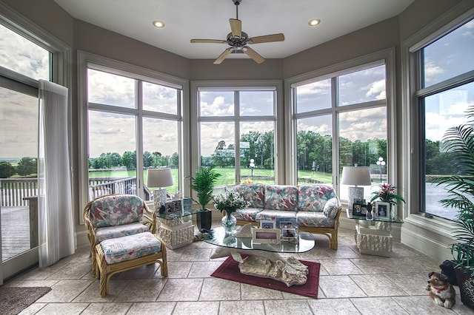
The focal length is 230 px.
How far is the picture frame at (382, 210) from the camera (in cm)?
338.1
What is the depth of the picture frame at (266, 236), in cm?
282.0
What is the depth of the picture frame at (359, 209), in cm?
345.9
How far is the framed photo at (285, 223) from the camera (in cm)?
297.5
